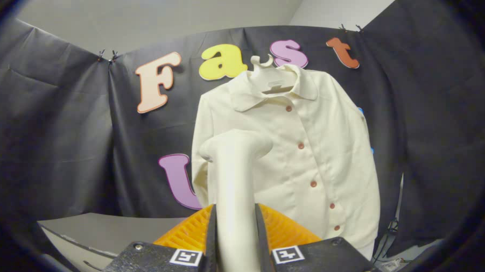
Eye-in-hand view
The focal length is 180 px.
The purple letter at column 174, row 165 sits 70.9 cm from the camera.
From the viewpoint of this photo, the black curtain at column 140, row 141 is 72.3 cm away.
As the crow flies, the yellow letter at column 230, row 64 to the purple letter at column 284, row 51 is 31.2 cm.
